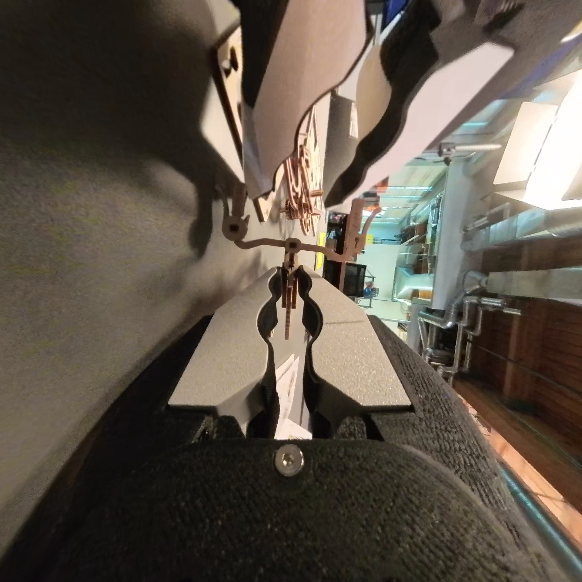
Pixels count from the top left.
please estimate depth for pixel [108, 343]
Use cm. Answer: 6.7 centimetres
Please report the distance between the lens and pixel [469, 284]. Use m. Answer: 4.225 metres
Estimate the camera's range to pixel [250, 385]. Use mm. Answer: 69 millimetres
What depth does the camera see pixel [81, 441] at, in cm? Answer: 6.3 centimetres
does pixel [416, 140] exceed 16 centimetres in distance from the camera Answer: No
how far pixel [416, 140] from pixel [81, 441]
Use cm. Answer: 15.8 centimetres
